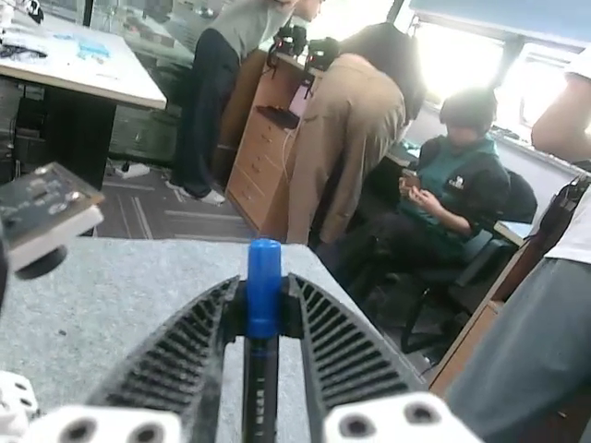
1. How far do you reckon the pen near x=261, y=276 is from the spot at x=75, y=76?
I'd say 1.25 meters.
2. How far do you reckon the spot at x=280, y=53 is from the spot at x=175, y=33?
I'd say 0.52 meters.
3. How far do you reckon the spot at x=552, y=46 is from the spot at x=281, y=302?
I'd say 2.74 meters.
